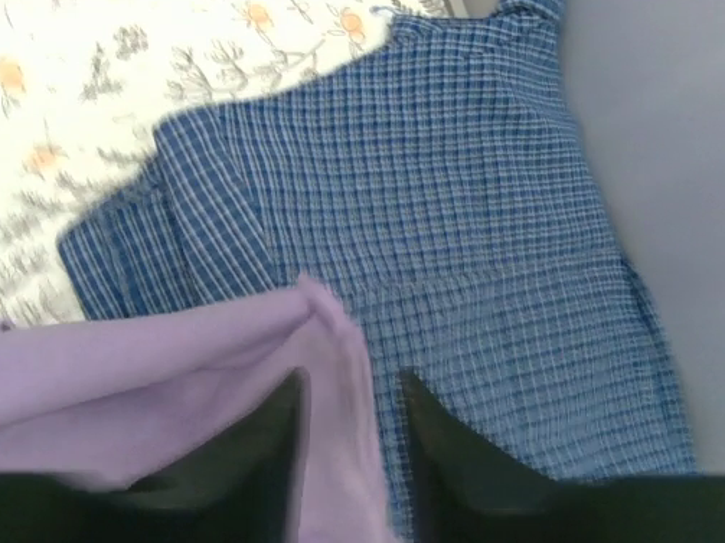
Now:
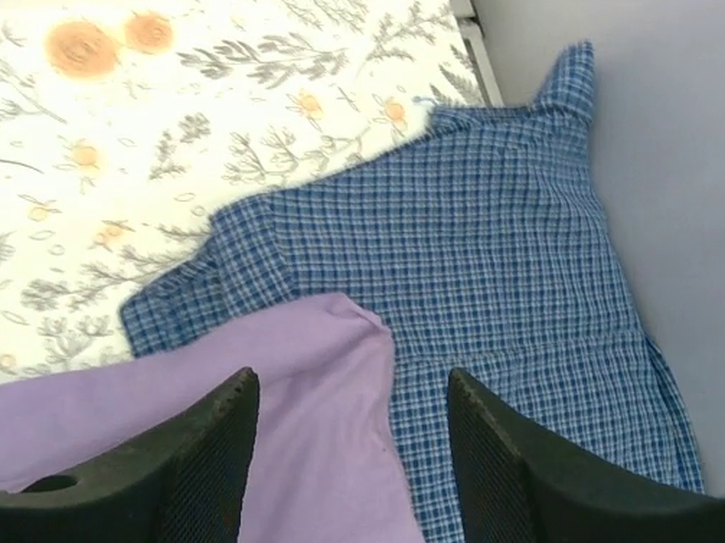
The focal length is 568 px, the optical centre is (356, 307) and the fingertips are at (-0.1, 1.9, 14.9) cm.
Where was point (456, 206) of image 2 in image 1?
[420, 119]
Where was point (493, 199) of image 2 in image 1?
[459, 110]
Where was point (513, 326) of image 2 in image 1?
[485, 247]
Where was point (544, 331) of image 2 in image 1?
[516, 252]
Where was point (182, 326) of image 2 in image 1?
[128, 257]
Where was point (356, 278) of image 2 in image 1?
[317, 199]
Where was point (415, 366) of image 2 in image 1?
[385, 292]
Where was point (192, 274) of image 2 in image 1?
[136, 199]
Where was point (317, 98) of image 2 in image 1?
[266, 8]
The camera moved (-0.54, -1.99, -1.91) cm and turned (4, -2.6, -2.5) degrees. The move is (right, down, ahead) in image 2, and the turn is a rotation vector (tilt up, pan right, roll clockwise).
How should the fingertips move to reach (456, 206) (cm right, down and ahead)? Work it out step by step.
Match in image 1: (420, 119)
Lens distortion: small
Without the rotation = (420, 119) rotated by (-4, 2.6, 2.5) degrees = (452, 164)
Shift in y = 164 − 206 = -42 px
Pixels from centre = 164 − 307 = -143 px
Depth = (focal length × move down − pixels from centre × move ahead) ÷ shift = (568 × (-1.99) − (-143) × (-1.91)) ÷ (-42) = (-1130.32 − 273.13) ÷ (-42) = -1403.45 ÷ (-42) = 33.4 cm
Right of the camera = (x − centre x) × depth ÷ focal length = (456 − 356) × 33.4 ÷ 568 = 5.9 cm
Down from the camera = (y − centre y) × depth ÷ focal length = (206 − 307) × 33.4 ÷ 568 = -5.9 cm
Offset = (right, down, depth) − fingertips = (5.9, -5.9, 33.4) − (-0.1, 1.9, 14.9) = (6.0, -7.8, 18.5) cm
If I closed now, would that point be between the fingertips? no
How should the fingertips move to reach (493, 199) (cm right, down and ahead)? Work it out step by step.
Match in image 1: (459, 110)
Lens distortion: small
Without the rotation = (459, 110) rotated by (-4, 2.6, 2.5) degrees = (491, 157)
Shift in y = 157 − 199 = -42 px
Pixels from centre = 157 − 307 = -150 px
Depth = (focal length × move down − pixels from centre × move ahead) ÷ shift = (568 × (-1.99) − (-150) × (-1.91)) ÷ (-42) = (-1130.32 − 286.5) ÷ (-42) = -1416.82 ÷ (-42) = 33.7 cm
Right of the camera = (x − centre x) × depth ÷ focal length = (493 − 356) × 33.7 ÷ 568 = 8.1 cm
Down from the camera = (y − centre y) × depth ÷ focal length = (199 − 307) × 33.7 ÷ 568 = -6.4 cm
Offset = (right, down, depth) − fingertips = (8.1, -6.4, 33.7) − (-0.1, 1.9, 14.9) = (8.2, -8.3, 18.8) cm
If I closed now, would that point be between the fingertips? no
